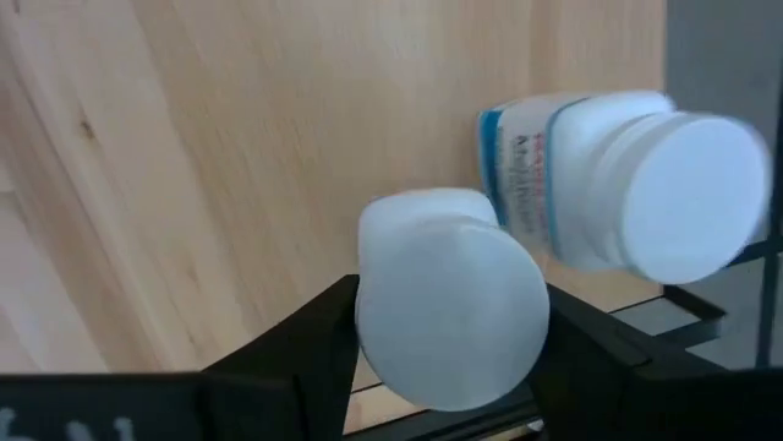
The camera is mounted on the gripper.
Prompt: From what you can see on screen, is the stubby white bottle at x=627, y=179 up or down from the white bottle cap at x=453, y=300?
Response: up

Prompt: Pretend the robot grabs the stubby white bottle and brings it to the white bottle cap at x=453, y=300. Does the gripper carry it left or right in the frame?
Response: left

